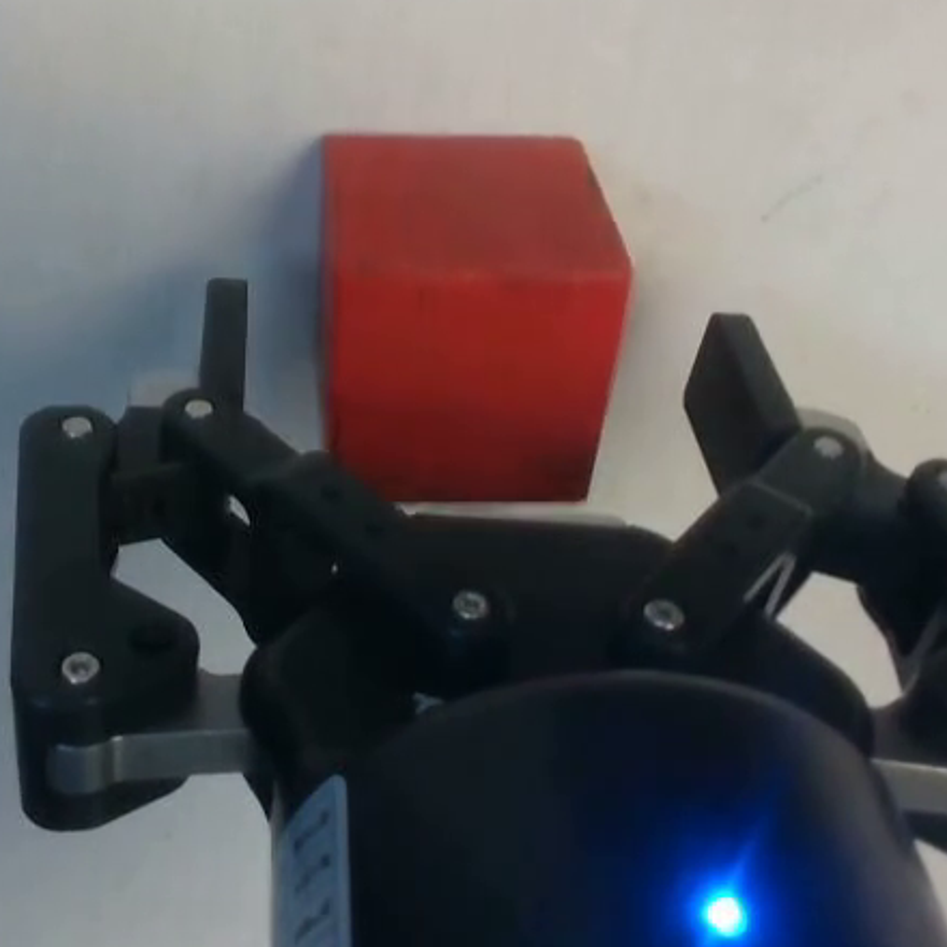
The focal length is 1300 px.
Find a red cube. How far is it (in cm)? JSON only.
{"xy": [476, 270], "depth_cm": 21.1}
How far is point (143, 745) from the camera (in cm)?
14.9
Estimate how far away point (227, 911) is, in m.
0.411
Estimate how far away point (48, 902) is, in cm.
40.5
